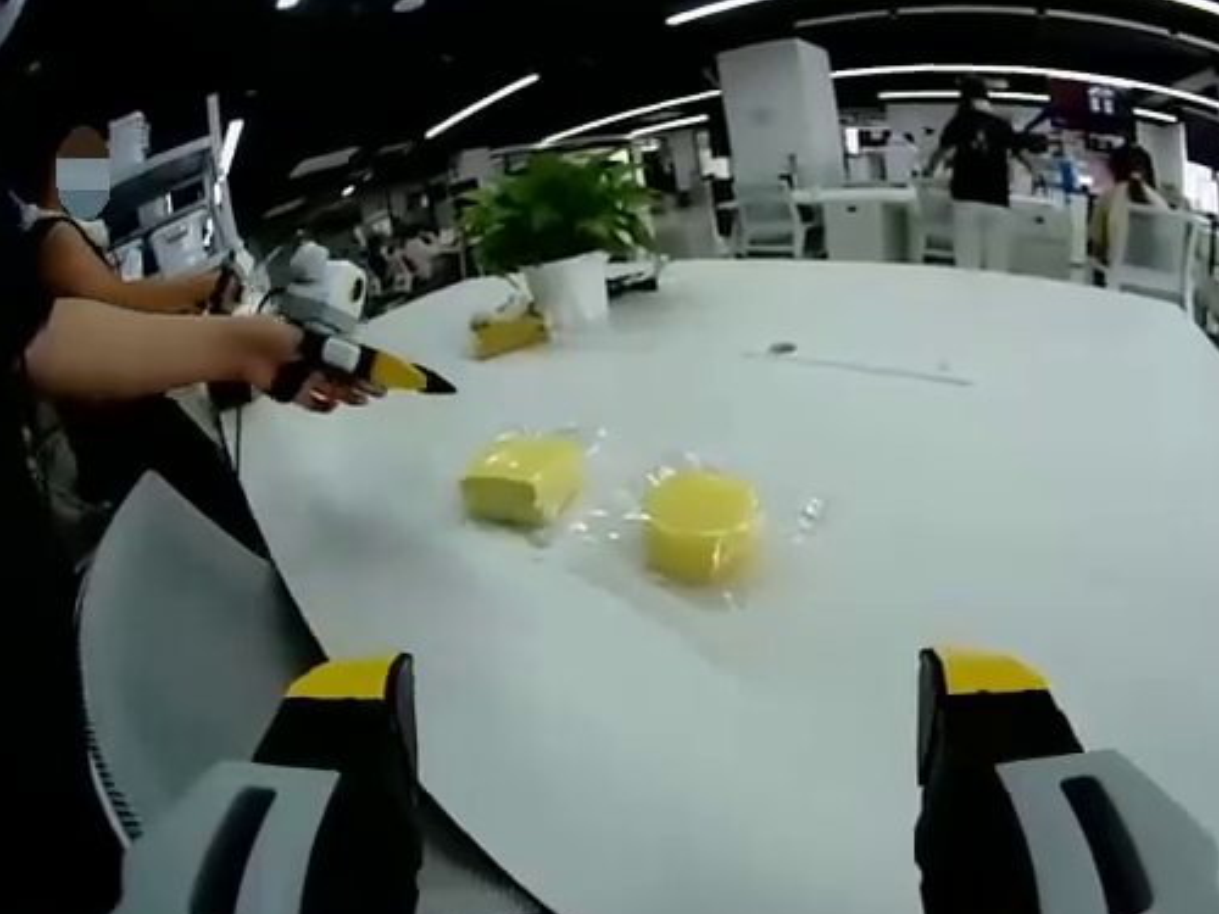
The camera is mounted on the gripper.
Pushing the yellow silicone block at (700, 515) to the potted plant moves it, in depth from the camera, farther
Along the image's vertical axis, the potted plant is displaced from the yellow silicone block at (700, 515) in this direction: up.
